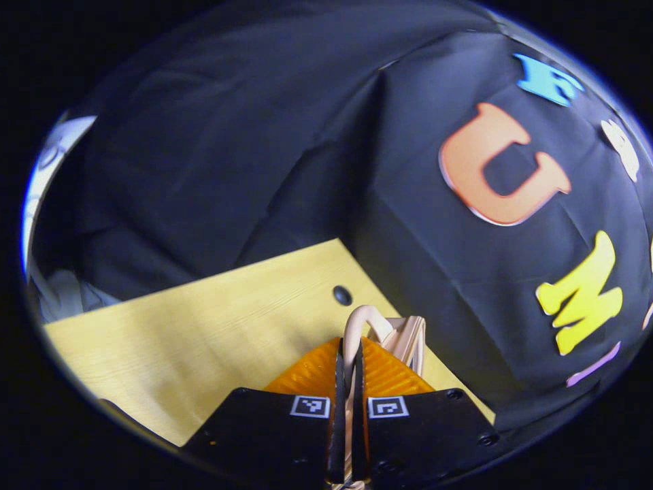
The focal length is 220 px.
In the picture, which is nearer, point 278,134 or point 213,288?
point 213,288

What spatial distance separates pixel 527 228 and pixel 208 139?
68.2 centimetres

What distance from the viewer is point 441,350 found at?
1.477 ft

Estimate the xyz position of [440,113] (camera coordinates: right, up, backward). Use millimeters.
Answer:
(237, 334, -343)

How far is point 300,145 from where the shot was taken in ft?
1.403

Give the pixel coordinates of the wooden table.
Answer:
(206, 327)

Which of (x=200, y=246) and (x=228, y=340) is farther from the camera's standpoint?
(x=200, y=246)

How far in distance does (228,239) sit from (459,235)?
0.571 m

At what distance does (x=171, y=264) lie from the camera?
22.73 inches

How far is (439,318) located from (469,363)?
0.659 ft

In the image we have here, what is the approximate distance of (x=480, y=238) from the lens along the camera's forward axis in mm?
360

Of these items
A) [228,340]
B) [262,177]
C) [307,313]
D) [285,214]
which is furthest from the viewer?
[285,214]

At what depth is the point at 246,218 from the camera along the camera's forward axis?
0.527m

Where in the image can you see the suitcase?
(390, 327)

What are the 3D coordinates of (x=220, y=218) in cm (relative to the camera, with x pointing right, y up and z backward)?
(-26.8, 7.6, -49.4)

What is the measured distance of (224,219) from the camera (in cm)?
50.3

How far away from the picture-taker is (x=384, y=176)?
1.468 ft

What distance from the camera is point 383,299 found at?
0.500 m

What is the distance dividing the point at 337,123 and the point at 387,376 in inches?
19.96
